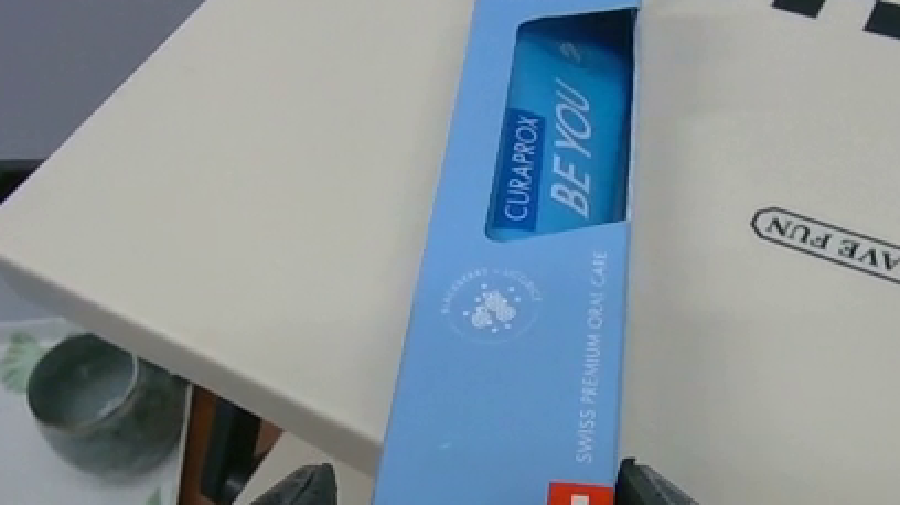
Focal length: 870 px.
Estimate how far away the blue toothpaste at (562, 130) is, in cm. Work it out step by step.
Actual span ~ 2.7 cm
Endpoints: (503, 125), (628, 136)
Span in pixels = sqrt((628 - 503)**2 + (136 - 125)**2) = 125 px
Distance from the camera = focal length * actual span / span in pixels = 870 * 2.7 / 125 = 18.8 cm
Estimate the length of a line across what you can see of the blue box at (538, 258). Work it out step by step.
Actual span ~ 3.8 cm
Endpoints: (423, 249), (628, 266)
Span in pixels = sqrt((628 - 423)**2 + (266 - 249)**2) = 206 px
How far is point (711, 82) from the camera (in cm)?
21.7
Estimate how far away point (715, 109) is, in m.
0.21
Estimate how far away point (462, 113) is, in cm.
17.9
